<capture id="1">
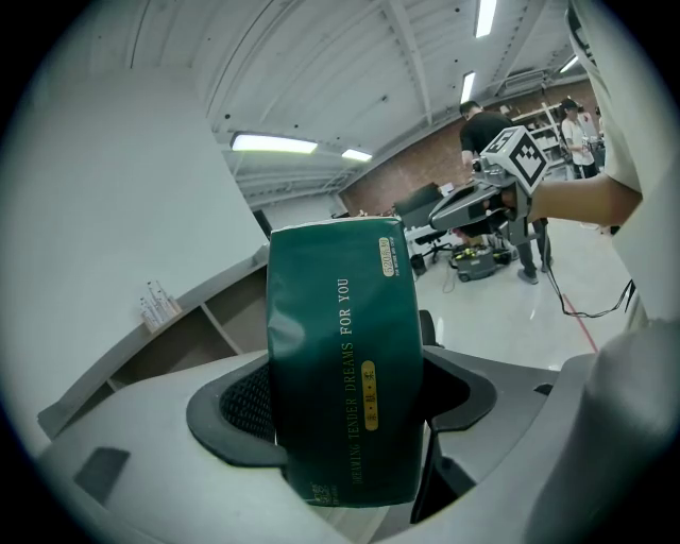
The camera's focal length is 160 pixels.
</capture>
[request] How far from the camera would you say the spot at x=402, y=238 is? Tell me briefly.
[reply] 0.10 metres.
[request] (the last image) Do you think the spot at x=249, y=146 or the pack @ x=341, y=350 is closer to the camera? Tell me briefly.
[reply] Should be the pack @ x=341, y=350.
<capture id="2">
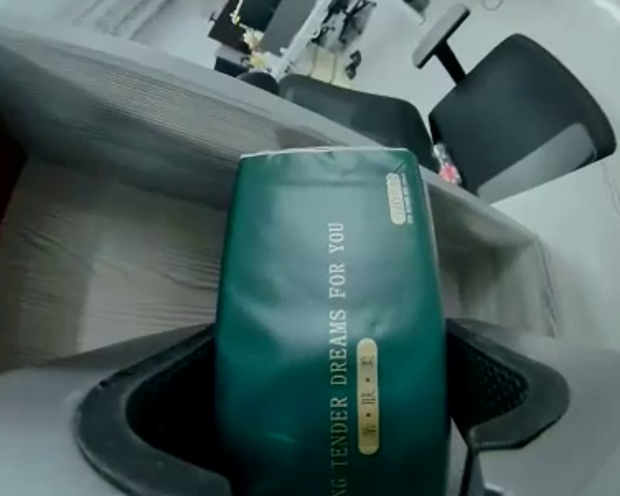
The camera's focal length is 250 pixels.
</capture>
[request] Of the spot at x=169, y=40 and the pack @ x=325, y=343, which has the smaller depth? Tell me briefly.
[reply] Should be the pack @ x=325, y=343.
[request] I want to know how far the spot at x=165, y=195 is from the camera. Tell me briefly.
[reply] That's 0.18 metres.
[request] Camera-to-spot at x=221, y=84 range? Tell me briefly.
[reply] Maybe 0.09 metres.
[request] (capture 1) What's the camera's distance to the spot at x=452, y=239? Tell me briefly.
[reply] Roughly 2.89 metres.
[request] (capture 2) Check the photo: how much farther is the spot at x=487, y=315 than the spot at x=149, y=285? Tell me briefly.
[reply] The spot at x=487, y=315 is farther by 0.16 metres.
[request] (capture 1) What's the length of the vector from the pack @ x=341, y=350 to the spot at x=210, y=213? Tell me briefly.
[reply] It's about 0.71 metres.
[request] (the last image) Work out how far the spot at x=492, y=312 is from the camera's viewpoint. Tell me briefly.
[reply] 0.33 metres or so.
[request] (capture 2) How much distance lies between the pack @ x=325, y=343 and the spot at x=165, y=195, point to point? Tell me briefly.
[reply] The distance is about 0.18 metres.
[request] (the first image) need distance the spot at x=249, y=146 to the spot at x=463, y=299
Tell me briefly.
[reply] About 2.82 metres, straight-line.
